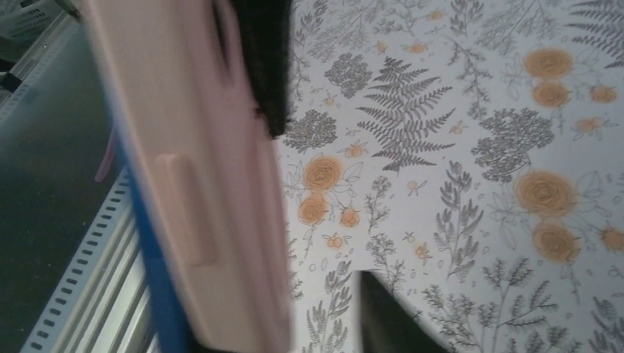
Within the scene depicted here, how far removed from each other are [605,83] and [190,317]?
1.261 feet

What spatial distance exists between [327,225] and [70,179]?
1.289 feet

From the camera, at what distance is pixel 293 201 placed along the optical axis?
1.073 ft

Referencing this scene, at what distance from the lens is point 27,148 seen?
0.522 meters

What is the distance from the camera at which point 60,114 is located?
0.542m

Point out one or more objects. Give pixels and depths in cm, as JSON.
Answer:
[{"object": "pale pink rubbery phone case", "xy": [213, 110], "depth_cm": 4.6}, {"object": "raised oblong side button", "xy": [184, 213], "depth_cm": 4.6}, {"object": "white floral-printed desk", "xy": [456, 147], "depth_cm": 30.0}, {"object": "ribbed metal rail", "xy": [81, 287], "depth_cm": 35.3}, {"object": "slim dark blue phone", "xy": [151, 250], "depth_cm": 5.1}]

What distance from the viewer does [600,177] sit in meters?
0.251

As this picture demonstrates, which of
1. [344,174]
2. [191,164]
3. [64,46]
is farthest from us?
[64,46]

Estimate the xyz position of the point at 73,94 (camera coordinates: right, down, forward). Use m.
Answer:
(-0.429, -0.152, 0.561)

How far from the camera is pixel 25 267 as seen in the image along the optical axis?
39.4 centimetres

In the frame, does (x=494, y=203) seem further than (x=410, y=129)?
No

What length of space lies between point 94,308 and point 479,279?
0.380m

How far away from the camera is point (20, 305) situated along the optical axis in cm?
36.7

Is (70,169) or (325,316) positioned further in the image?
(70,169)

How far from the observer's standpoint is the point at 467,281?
0.246 metres

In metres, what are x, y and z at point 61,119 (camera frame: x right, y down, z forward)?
(-0.429, -0.102, 0.533)

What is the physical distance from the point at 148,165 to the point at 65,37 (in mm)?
880

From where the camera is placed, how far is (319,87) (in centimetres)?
39.0
